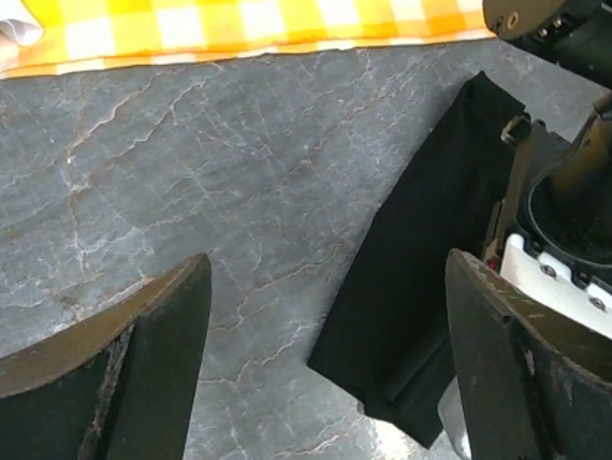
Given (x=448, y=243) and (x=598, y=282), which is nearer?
(x=598, y=282)

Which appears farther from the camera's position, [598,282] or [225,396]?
[225,396]

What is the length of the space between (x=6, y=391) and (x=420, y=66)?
351 mm

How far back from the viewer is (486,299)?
110 mm

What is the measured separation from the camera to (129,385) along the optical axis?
9.4cm

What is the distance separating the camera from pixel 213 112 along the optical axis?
0.340 metres

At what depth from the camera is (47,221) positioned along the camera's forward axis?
312 millimetres

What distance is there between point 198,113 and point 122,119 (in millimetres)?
43

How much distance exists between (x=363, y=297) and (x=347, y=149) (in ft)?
0.300

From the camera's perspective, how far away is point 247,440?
1.040ft

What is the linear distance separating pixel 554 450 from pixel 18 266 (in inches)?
11.51

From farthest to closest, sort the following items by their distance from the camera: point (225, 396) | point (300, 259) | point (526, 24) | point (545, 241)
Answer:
point (300, 259), point (225, 396), point (545, 241), point (526, 24)

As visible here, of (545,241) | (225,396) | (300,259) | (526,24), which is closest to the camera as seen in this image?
(526,24)

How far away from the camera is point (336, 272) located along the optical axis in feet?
1.122

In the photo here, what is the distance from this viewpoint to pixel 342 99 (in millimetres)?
360

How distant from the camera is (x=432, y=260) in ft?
1.152

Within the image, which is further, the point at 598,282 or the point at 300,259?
the point at 300,259

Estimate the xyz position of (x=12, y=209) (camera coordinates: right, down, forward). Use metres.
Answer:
(-0.154, -0.011, 0.309)

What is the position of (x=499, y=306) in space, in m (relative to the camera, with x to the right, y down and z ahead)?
(0.036, 0.014, 0.104)

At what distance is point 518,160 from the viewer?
0.229m

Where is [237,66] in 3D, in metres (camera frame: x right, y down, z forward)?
(-0.042, -0.099, 0.348)

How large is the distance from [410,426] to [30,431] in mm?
299

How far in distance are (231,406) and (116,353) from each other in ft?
0.791
